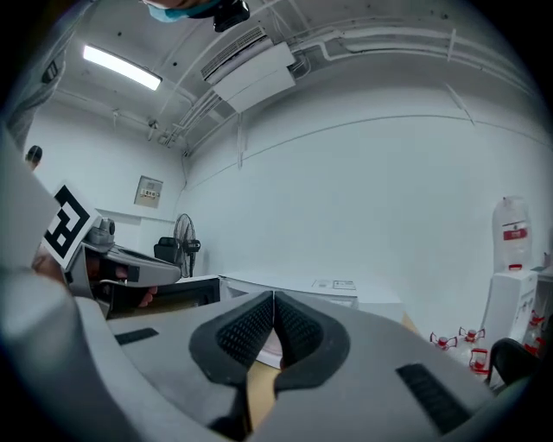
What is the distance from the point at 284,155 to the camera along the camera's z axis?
1157mm

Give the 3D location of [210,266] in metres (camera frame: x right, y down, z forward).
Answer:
(-0.842, 0.532, 1.524)

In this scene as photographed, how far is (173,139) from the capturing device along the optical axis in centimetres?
185.5

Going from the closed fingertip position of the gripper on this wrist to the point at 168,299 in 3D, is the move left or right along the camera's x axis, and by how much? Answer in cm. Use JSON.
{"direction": "left", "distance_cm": 23.3}

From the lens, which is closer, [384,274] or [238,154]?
[384,274]

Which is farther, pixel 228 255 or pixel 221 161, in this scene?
pixel 221 161

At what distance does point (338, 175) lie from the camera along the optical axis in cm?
88.2

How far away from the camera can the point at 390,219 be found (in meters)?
0.67

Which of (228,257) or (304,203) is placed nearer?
(304,203)

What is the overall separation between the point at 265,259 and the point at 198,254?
3.995ft

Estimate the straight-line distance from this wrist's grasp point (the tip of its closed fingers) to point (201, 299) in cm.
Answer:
29.0

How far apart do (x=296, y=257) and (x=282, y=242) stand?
174mm

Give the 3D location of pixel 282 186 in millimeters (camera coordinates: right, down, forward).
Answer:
(49, -332, 1122)

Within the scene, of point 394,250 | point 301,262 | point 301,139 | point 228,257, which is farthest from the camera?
point 228,257

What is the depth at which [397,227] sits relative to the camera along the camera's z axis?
0.64 metres

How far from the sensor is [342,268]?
78.6 cm

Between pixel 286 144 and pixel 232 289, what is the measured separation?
4.258 feet

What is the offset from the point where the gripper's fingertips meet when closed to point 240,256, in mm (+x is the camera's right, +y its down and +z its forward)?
(-352, 271, 1159)

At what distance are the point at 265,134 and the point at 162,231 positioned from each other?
7.883 ft

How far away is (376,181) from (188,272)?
208.4 centimetres

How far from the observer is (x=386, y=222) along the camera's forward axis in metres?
0.68

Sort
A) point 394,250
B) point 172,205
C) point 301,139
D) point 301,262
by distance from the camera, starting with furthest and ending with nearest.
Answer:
point 172,205 > point 301,139 > point 301,262 > point 394,250

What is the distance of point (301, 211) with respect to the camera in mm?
997

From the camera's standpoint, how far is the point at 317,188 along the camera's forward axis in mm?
956

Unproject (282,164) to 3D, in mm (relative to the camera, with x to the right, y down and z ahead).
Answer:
(60, -560, 1152)

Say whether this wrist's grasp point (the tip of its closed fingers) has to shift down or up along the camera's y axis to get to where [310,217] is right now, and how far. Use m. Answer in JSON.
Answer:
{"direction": "up", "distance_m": 0.102}

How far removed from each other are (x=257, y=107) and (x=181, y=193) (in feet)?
6.95
